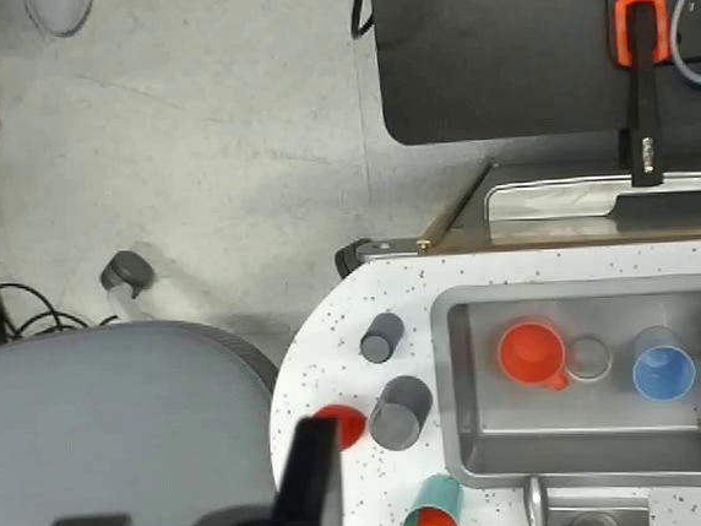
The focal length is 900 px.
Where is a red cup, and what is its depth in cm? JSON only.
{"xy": [531, 353], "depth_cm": 82.3}
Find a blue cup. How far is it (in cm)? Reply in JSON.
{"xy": [662, 363], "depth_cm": 77.3}
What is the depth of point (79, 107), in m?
1.452
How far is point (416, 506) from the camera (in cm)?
79.7
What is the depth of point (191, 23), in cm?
138.0
